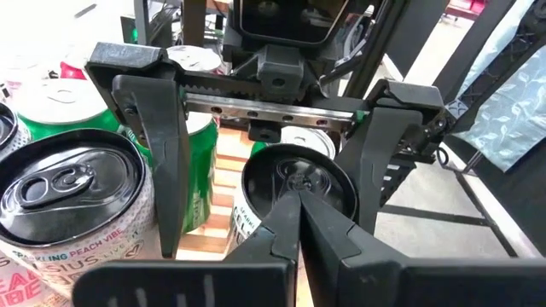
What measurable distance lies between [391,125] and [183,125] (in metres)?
0.106

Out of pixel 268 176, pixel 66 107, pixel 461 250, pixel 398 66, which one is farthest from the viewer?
pixel 398 66

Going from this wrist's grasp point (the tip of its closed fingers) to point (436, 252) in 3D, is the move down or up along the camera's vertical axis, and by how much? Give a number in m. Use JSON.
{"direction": "down", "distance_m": 0.549}

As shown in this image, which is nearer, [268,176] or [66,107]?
[268,176]

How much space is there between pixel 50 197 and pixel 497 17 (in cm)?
275.0

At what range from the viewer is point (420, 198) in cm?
192.8

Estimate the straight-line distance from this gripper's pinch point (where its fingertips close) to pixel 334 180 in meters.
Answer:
0.034

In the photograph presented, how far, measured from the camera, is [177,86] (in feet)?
0.438

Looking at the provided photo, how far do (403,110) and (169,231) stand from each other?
0.128 metres

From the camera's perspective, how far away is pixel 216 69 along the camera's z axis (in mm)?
261

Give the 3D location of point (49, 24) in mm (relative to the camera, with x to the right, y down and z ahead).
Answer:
(-2082, -1219, 2533)

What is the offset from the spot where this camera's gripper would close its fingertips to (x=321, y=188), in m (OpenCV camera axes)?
(0.011, -0.004, 0.019)

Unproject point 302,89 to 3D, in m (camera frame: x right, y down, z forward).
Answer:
(0.015, -0.037, 0.155)

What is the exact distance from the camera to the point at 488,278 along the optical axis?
3.5 cm

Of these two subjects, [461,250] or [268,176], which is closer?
[268,176]

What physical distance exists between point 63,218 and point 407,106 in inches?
6.29

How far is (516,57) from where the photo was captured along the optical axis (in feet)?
1.788

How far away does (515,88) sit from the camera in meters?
1.747

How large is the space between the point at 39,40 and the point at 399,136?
3.139 metres

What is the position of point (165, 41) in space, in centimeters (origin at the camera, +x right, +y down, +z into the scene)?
(-83.6, -88.0, 211.1)

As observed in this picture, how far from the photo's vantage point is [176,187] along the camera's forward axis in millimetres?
123

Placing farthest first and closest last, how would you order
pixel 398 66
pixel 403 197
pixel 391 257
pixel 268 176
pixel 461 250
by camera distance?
pixel 398 66 > pixel 403 197 > pixel 461 250 > pixel 268 176 > pixel 391 257

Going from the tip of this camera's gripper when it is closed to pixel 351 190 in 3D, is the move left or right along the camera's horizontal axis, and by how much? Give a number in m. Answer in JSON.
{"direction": "right", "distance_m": 0.027}

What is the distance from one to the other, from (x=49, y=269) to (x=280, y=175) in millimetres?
93

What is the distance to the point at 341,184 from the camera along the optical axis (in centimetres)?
13.6

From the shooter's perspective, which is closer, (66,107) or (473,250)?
(66,107)

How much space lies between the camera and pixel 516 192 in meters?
1.857
